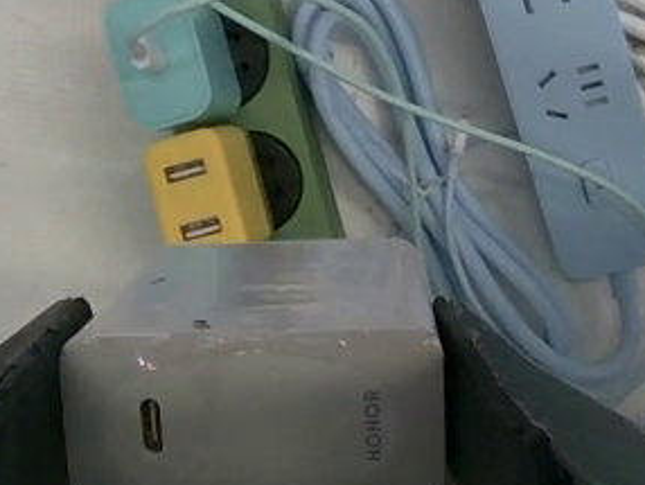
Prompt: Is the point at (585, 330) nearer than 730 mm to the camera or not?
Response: yes

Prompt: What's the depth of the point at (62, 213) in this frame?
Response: about 329 mm

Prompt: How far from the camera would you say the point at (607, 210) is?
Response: about 324 mm

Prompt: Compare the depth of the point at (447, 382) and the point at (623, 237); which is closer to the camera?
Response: the point at (447, 382)

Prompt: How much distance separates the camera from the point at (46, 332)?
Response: about 129 mm

